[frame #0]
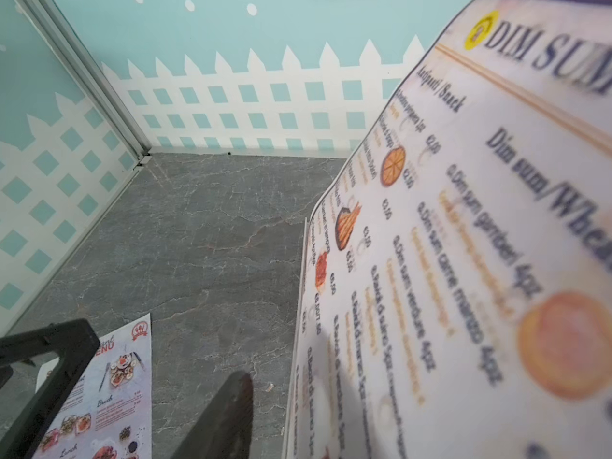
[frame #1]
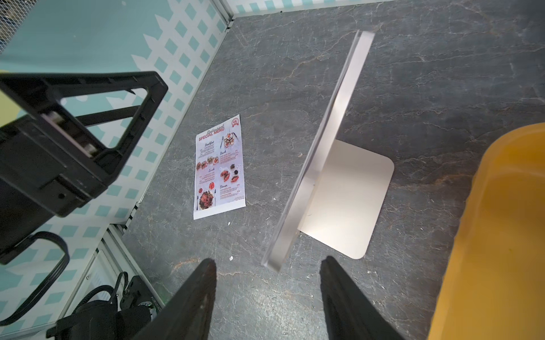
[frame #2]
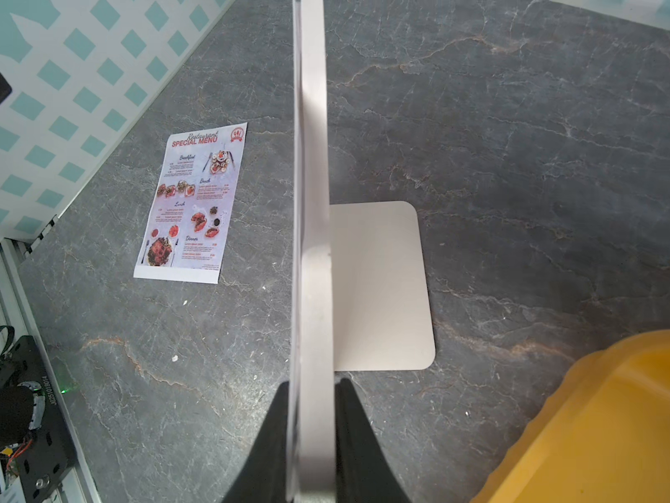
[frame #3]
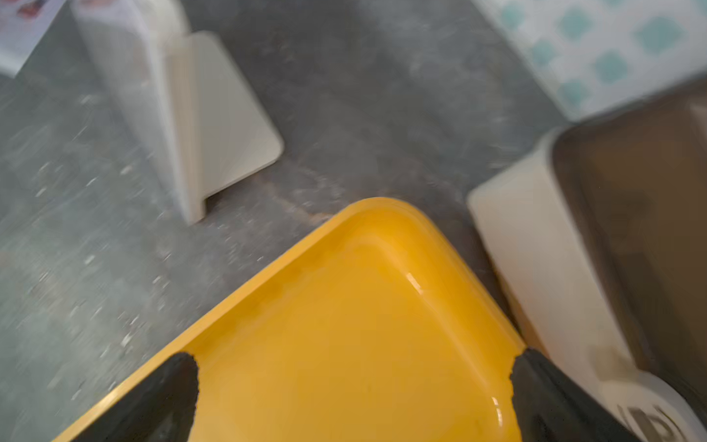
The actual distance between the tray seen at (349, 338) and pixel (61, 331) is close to 0.236 m.
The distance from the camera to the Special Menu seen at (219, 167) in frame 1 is 0.442 m.
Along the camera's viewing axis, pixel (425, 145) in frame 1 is 0.278 m out.
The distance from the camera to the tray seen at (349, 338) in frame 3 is 0.306 m.
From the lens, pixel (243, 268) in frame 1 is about 0.343 m away.
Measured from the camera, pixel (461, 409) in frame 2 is 0.245 m away.
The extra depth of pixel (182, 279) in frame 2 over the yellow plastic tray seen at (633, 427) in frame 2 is 0.129 m.
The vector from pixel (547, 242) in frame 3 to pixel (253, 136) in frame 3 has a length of 0.271 m.
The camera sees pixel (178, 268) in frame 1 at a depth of 0.408 m.
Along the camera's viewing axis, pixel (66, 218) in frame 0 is 0.610 m out.
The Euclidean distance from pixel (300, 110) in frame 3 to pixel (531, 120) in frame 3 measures 0.268 m.
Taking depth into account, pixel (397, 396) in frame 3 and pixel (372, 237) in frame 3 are 0.132 m apart.
